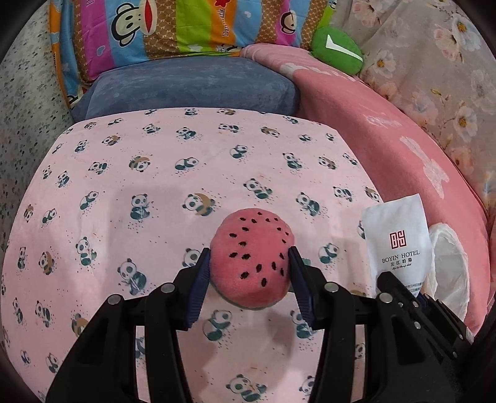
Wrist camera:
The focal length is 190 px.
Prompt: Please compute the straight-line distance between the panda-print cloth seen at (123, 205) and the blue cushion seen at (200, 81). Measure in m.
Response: About 0.442 metres.

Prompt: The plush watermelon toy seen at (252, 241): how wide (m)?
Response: It measures about 0.045 metres.

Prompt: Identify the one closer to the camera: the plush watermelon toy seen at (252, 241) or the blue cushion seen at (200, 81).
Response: The plush watermelon toy is closer to the camera.

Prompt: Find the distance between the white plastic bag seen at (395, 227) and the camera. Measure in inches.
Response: Around 5.3 inches.

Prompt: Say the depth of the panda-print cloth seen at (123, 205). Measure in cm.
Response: About 19.5 centimetres from the camera.

